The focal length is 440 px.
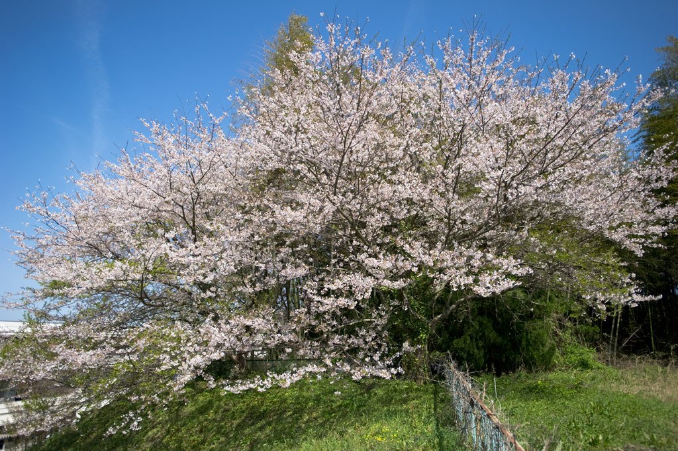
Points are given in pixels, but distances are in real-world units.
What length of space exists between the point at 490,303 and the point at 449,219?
300 centimetres

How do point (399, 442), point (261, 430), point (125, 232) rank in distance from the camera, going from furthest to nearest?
point (125, 232), point (261, 430), point (399, 442)

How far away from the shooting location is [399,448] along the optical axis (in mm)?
5477

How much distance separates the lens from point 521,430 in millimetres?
4883

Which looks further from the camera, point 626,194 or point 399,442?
point 626,194

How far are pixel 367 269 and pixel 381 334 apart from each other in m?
1.54

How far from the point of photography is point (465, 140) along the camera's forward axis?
805cm

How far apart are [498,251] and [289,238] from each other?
4.12m

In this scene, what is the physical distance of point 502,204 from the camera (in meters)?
7.78

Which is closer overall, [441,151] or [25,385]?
[441,151]

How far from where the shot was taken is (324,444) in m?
6.31

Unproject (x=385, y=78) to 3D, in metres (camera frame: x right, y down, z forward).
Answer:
(0.92, -2.95, 8.87)

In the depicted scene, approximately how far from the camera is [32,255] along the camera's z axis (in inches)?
377

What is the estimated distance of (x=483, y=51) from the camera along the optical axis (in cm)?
738

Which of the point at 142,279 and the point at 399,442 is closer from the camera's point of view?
the point at 399,442

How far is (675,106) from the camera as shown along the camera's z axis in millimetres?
11375

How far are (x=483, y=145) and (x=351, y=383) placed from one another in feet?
16.8

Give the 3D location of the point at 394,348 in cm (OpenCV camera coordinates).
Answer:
(111, 246, 887)

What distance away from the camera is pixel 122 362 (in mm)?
7340

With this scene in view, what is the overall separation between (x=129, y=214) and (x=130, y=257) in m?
1.77

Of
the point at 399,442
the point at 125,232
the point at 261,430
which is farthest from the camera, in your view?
the point at 125,232

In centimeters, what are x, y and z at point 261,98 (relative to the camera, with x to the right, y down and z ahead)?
(-166, -271, 943)

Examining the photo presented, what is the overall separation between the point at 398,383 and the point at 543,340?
3397mm
